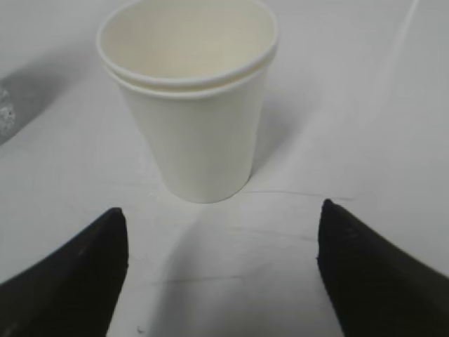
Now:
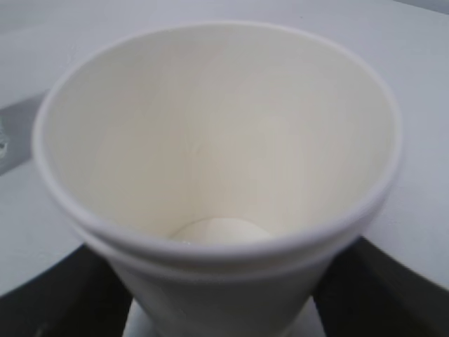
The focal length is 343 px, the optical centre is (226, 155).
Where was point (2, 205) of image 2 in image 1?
[33, 150]
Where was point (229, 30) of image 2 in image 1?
out of view
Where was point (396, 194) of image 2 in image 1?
[310, 89]
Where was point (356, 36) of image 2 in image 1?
out of view
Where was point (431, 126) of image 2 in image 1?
[329, 41]
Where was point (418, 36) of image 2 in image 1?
out of view
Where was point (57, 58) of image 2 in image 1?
[21, 39]
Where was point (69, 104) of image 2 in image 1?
[110, 44]
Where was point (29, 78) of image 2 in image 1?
[5, 60]
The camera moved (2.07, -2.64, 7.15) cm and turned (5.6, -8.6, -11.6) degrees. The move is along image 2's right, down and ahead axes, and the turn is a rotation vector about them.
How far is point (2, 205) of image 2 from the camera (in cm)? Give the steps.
In image 1: (33, 150)
Lens distortion: small
Without the rotation = (33, 150) rotated by (-5.6, 8.6, 11.6) degrees = (97, 151)
Shift in x = 97 − 2 = 95 px
Pixels from centre = 97 − 226 = -129 px
Depth = (focal length × move right − pixels from centre × move ahead) / shift = (343 × 2.07 − (-129) × 7.15) / 95 = (710.01 − (-922.35)) / 95 = 1632.36 / 95 = 17.2 cm
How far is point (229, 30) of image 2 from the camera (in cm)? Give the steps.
In image 1: out of view, so can't triangulate
Estimated depth ≈ 10.4 cm
